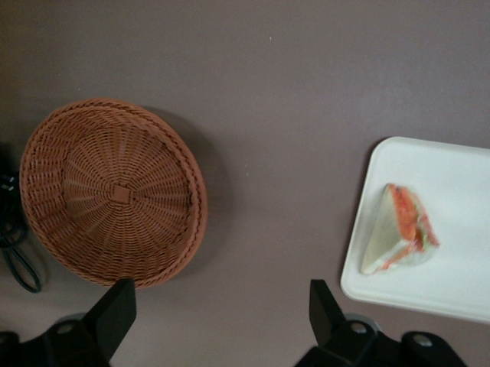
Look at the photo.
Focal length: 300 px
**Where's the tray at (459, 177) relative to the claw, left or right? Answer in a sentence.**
Aligning the TCP with the tray at (459, 177) requires a shift to the right.

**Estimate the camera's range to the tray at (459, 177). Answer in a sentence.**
In camera coordinates, the tray at (459, 177) has a depth of 0.429 m.

